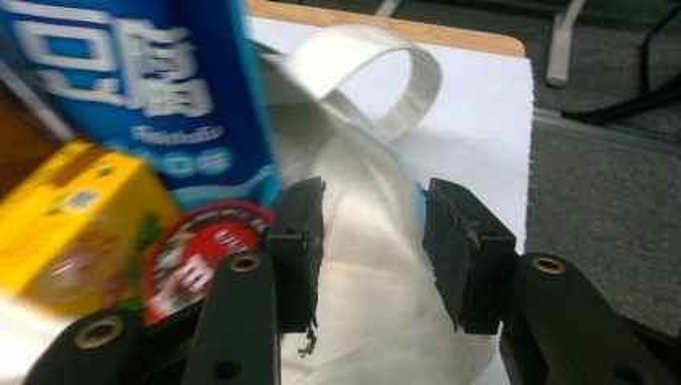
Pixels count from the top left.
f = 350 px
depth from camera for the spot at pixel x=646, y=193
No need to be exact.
40 inches
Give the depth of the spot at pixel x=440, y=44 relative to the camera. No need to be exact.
16 inches
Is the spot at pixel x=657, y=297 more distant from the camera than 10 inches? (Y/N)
Y
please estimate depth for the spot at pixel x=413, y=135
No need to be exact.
12 inches
